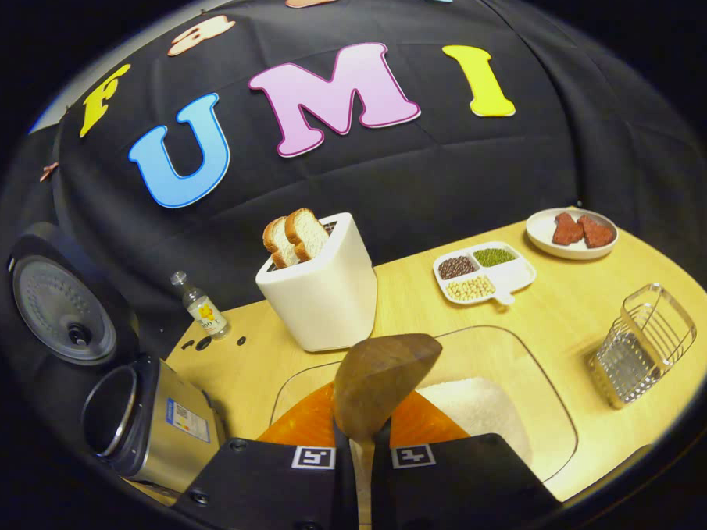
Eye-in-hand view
the depth at pixel (175, 375)? Report lengths in cm. Roughly is fine. Leave out the unit.
23
Which one is closer to the lens, pixel (316, 340) or pixel (405, 390), in this image?
pixel (405, 390)
How far back from the lens is pixel (490, 164)? Report lengths in cm. Roughly is fine. Leave out the unit.
53
closest to cam between pixel (510, 176) and pixel (298, 264)?
pixel (298, 264)
How far is pixel (400, 237) from where the picture was taken? Report lengths in cm. Roughly is fine. Leave out the unit.
61
